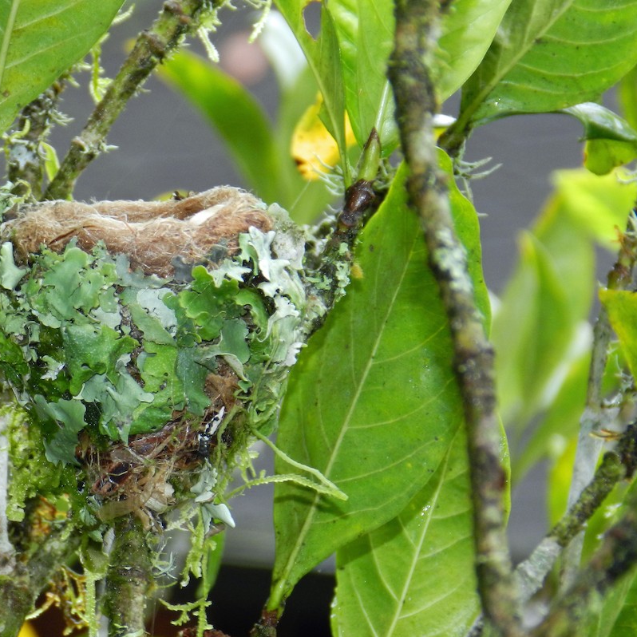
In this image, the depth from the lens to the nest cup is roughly 22 cm.
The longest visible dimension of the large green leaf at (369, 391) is 8 cm.
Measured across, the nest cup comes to 5 cm.
